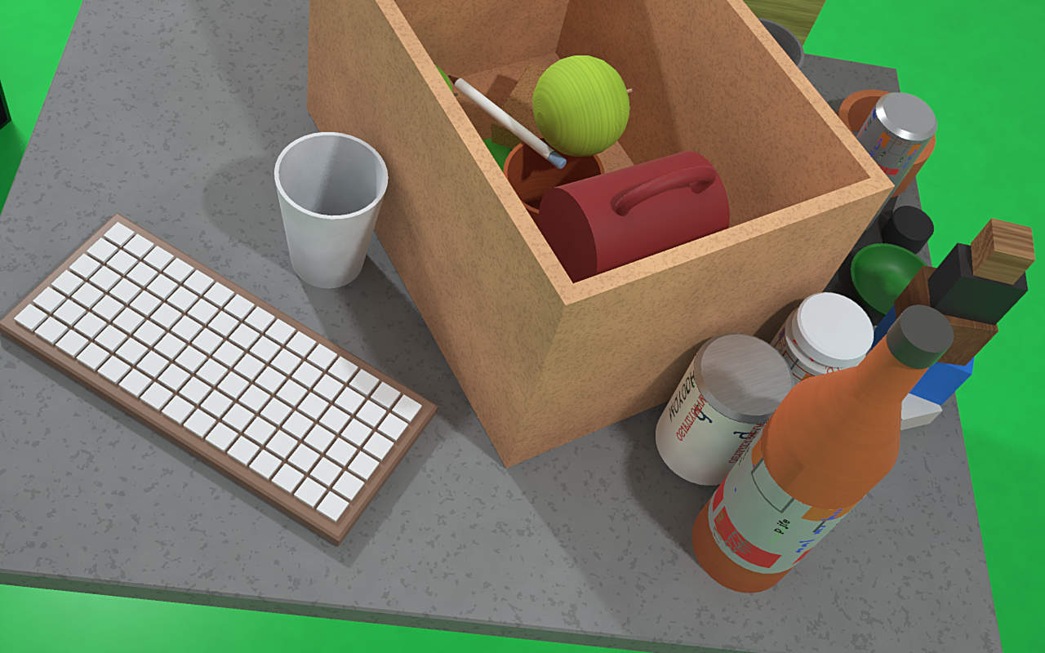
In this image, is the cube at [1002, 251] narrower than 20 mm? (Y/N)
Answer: N
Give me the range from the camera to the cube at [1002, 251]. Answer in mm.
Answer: approximately 787 mm
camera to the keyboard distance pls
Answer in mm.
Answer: approximately 842 mm
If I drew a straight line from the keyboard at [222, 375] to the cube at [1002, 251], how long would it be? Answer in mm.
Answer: approximately 558 mm
